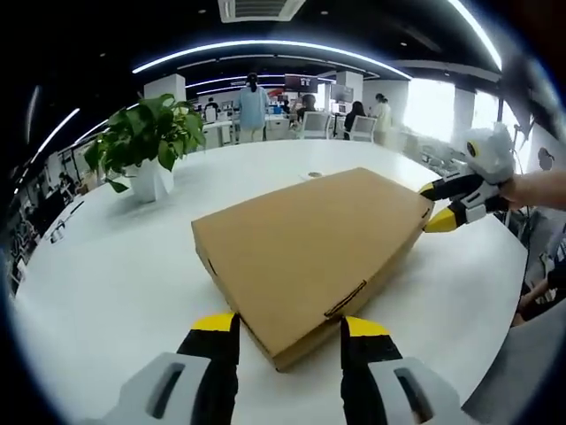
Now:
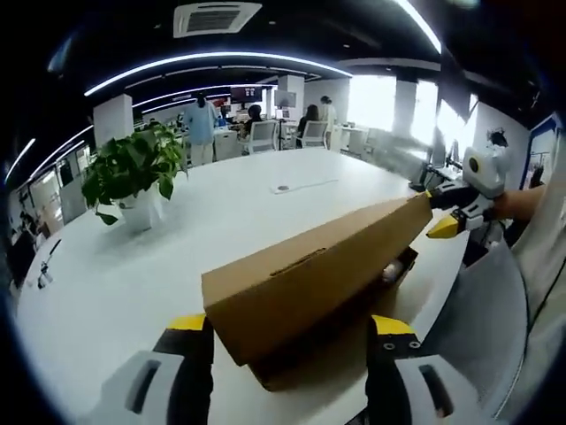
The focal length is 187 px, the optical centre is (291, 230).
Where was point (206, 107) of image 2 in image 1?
[258, 92]
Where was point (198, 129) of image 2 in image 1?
[248, 113]
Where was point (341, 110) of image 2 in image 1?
[399, 112]
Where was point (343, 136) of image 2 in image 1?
[399, 140]
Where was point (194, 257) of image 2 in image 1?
[174, 239]
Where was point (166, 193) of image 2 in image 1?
[167, 164]
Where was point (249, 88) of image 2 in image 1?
[305, 78]
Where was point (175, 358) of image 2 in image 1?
on the gripper
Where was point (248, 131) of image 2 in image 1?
[301, 120]
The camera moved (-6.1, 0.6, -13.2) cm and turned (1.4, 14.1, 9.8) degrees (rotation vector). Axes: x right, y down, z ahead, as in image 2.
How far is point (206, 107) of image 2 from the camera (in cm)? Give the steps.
Same point in image 1: (258, 92)
Lens distortion: too large to triangulate
Depth: about 197.3 cm
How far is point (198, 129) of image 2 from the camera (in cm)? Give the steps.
Same point in image 1: (248, 113)
Lens distortion: too large to triangulate
Depth: about 210.0 cm
